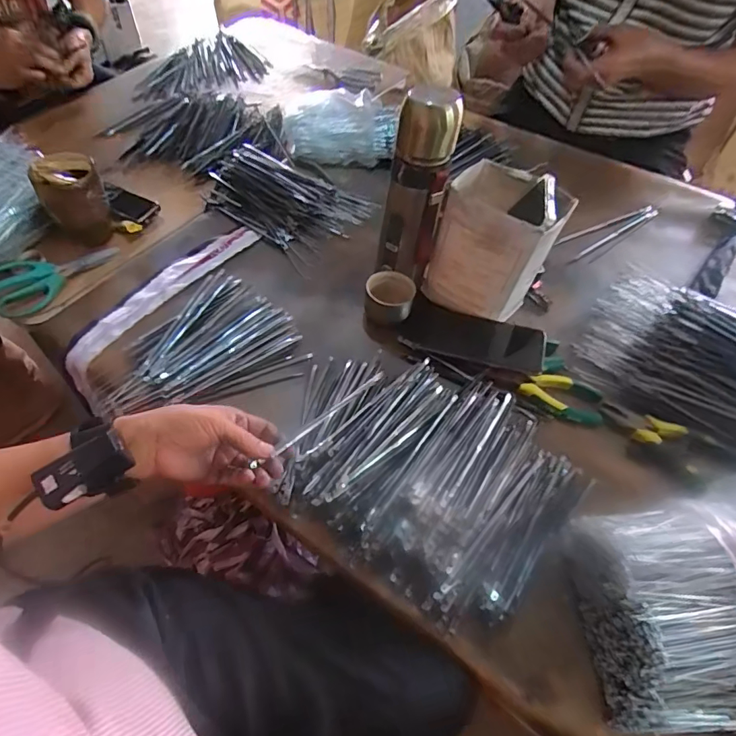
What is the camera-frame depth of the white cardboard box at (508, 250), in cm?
56.5
